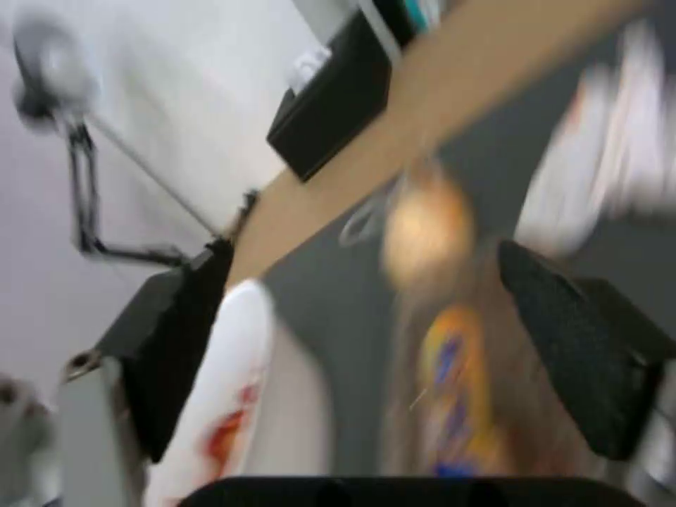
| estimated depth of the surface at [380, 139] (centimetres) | 54 |
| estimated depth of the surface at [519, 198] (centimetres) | 29 |
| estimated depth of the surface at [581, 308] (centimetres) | 9 |
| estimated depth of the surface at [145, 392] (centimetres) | 8 |
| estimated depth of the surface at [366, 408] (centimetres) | 27 |
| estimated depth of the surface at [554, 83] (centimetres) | 34 |
